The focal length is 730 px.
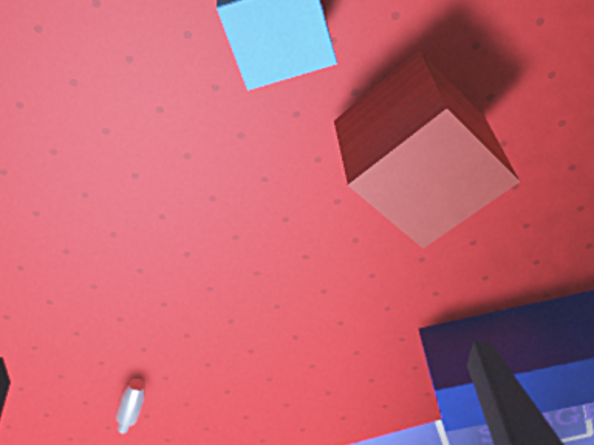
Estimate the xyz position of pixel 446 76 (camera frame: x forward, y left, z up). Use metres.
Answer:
(0.260, -0.053, 0.052)

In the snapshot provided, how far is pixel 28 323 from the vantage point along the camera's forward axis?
324 mm

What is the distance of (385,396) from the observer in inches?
14.67

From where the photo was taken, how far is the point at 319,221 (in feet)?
0.978

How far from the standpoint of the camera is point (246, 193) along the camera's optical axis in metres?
0.286

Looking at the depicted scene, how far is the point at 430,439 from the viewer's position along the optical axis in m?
0.400

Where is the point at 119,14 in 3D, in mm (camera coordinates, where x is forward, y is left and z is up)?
(235, 58, 69)

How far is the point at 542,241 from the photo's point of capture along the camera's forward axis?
314mm

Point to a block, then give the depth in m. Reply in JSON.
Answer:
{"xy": [543, 354], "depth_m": 0.316}

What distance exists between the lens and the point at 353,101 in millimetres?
263

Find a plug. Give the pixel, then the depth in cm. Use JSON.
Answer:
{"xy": [130, 404], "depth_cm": 34.6}

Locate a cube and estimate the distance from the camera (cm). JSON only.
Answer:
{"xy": [274, 17], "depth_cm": 21.0}

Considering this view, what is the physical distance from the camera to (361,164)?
0.239 m
